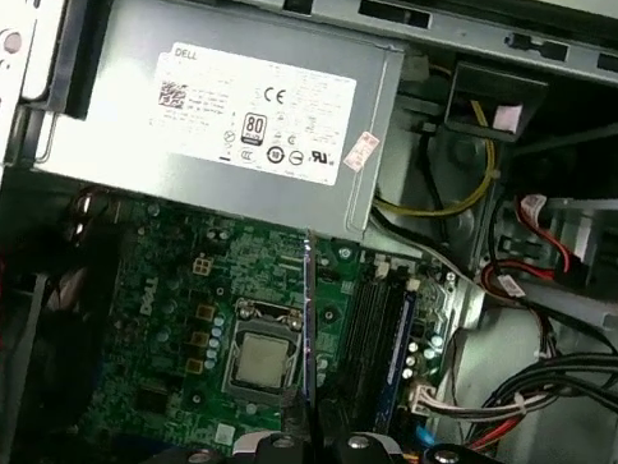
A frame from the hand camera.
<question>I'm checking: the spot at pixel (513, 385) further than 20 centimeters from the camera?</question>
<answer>Yes</answer>
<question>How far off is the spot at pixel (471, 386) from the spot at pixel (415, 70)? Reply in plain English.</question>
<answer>The spot at pixel (471, 386) lies at a distance from the spot at pixel (415, 70) of about 23 centimeters.</answer>
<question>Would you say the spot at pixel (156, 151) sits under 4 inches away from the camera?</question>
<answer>No</answer>
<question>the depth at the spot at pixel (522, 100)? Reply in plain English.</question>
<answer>The camera is separated from the spot at pixel (522, 100) by 20 centimeters.</answer>
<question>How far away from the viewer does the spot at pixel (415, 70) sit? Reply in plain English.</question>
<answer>The spot at pixel (415, 70) sits 26 centimeters from the camera.</answer>
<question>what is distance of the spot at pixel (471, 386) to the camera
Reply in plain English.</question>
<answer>The estimated depth of the spot at pixel (471, 386) from the camera is 37 centimeters.</answer>
